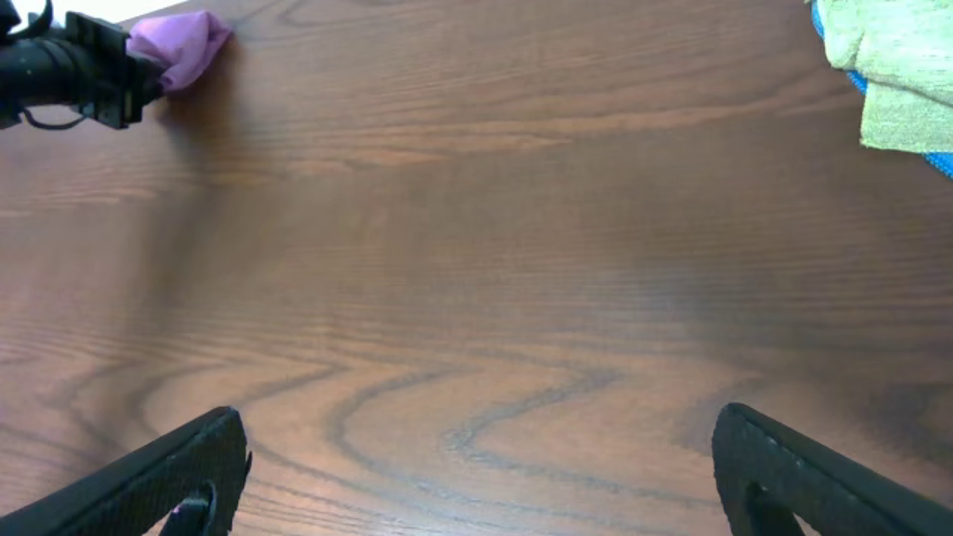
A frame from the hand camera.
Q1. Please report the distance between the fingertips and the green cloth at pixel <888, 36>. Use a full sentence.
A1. The Euclidean distance from the gripper fingertips to the green cloth at pixel <888, 36> is 35.4 centimetres.

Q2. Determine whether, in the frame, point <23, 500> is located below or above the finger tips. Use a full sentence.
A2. In the frame, point <23, 500> is below the finger tips.

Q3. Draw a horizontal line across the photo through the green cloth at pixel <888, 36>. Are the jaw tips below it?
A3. Yes.

